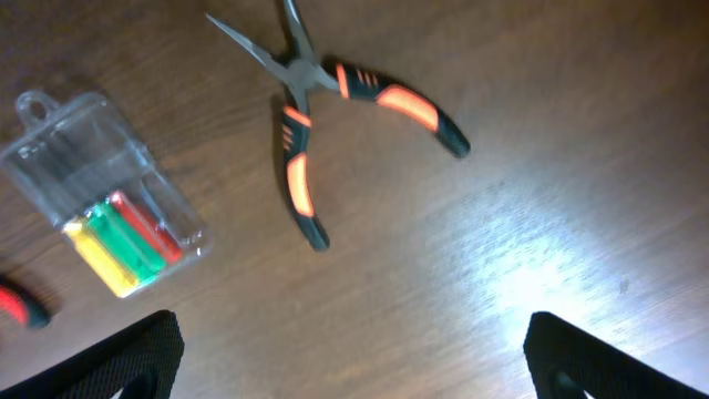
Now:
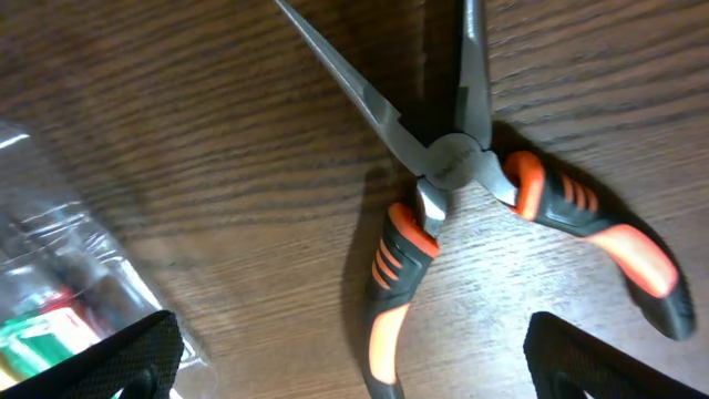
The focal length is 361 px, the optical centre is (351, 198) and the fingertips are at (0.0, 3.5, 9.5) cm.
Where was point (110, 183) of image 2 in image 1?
[145, 125]
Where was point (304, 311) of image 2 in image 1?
[257, 191]
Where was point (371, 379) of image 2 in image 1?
[297, 215]
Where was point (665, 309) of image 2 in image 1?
[448, 139]
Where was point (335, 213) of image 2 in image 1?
[260, 122]
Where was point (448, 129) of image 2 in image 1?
[294, 57]
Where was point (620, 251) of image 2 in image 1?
[399, 103]
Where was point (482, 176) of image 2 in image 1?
[318, 78]
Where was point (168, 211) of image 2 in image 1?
[176, 136]
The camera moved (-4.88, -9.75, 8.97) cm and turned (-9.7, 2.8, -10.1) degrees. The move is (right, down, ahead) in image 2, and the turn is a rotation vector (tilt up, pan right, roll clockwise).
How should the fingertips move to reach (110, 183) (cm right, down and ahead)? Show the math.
In image 1: (145, 125)
Lens distortion: small
Corrected for the turn = (145, 125) rotated by (9.7, -2.8, 10.1) degrees = (131, 15)
Shift in y = 15 − 183 = -168 px
Pixels from centre = 15 − 198 = -183 px
Depth = (focal length × move down − pixels from centre × move ahead) ÷ shift = (361 × (-9.75) − (-183) × 8.97) ÷ (-168) = (-3519.75 − (-1641.51)) ÷ (-168) = -1878.24 ÷ (-168) = 11.2 cm
Right of the camera = (x − centre x) × depth ÷ focal length = (110 − 351) × 11.2 ÷ 361 = -7.5 cm
Down from the camera = (y − centre y) × depth ÷ focal length = (183 − 198) × 11.2 ÷ 361 = -0.5 cm
Offset = (right, down, depth) − fingertips = (-7.5, -0.5, 11.2) − (0.0, 3.5, 9.5) = (-7.5, -4.0, 1.7) cm
Between the fingers? no
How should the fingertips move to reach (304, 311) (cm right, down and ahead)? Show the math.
In image 1: (257, 191)
Lens distortion: small
Corrected for the turn = (257, 191) rotated by (9.7, -2.8, 10.1) degrees = (244, 110)
Shift in y = 110 − 311 = -201 px
Pixels from centre = 110 − 198 = -88 px
Depth = (focal length × move down − pixels from centre × move ahead) ÷ shift = (361 × (-9.75) − (-88) × 8.97) ÷ (-201) = (-3519.75 − (-789.36)) ÷ (-201) = -2730.39 ÷ (-201) = 13.6 cm
Right of the camera = (x − centre x) × depth ÷ focal length = (304 − 351) × 13.6 ÷ 361 = -1.8 cm
Down from the camera = (y − centre y) × depth ÷ focal length = (311 − 198) × 13.6 ÷ 361 = 4.3 cm
Offset = (right, down, depth) − fingertips = (-1.8, 4.3, 13.6) − (0.0, 3.5, 9.5) = (-1.8, 0.8, 4.1) cm
Between the fingers? no
